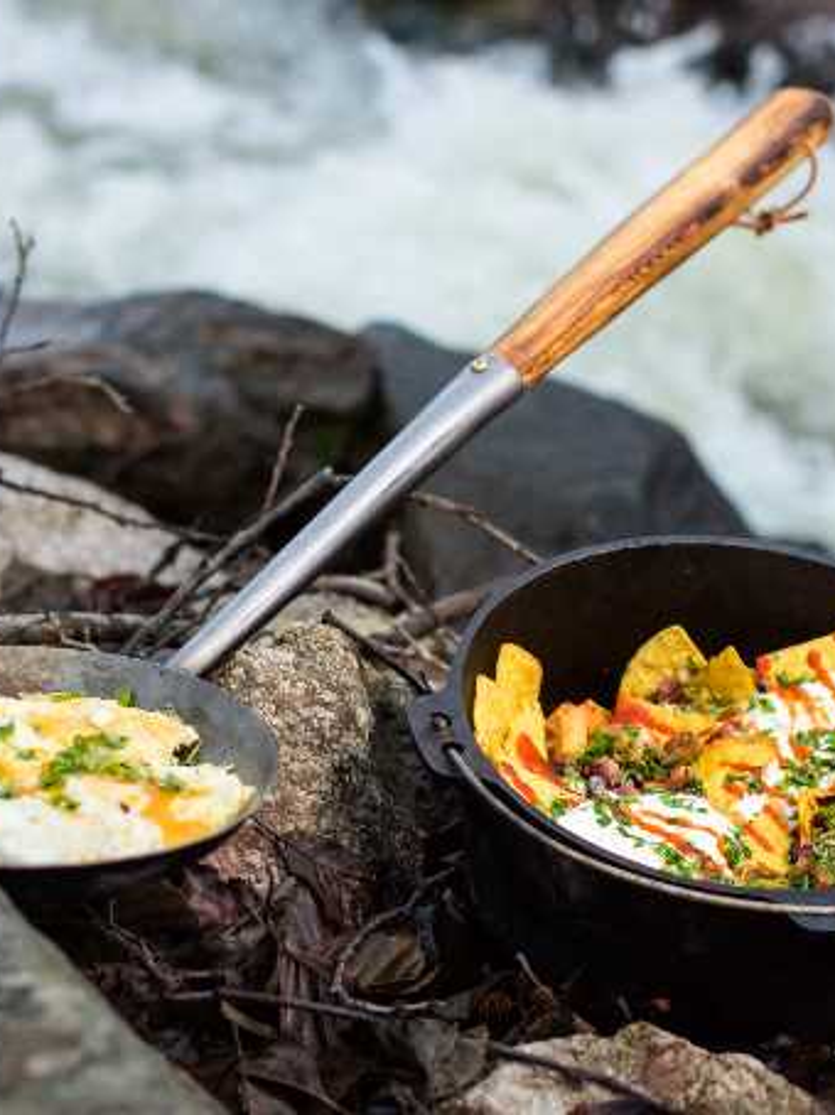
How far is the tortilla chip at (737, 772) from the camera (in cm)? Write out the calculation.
Endpoints: (695, 770), (777, 770)
Physical span ≈ 11.2 cm
Apparent span = 777 − 695 = 82 px
Focal length ≈ 1910 px
Depth = focal length × physical span ÷ apparent span = 1910 × 11.2 ÷ 82 = 260.9 cm
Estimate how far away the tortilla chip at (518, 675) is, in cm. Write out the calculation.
Endpoints: (516, 644), (517, 697)
Physical span ≈ 7.3 cm
Apparent span = √((517 − 516)² + (697 − 644)²) = 53 px
Depth = focal length × physical span ÷ apparent span = 1910 × 7.3 ÷ 53 = 263.1 cm
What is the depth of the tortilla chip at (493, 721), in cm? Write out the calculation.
Endpoints: (488, 676), (488, 758)
Physical span ≈ 11.0 cm
Apparent span = 758 − 676 = 82 px
Depth = focal length × physical span ÷ apparent span = 1910 × 11.0 ÷ 82 = 256.2 cm
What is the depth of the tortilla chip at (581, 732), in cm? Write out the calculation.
Endpoints: (568, 702), (568, 764)
Physical span ≈ 8.9 cm
Apparent span = 764 − 702 = 62 px
Depth = focal length × physical span ÷ apparent span = 1910 × 8.9 ÷ 62 = 274.2 cm
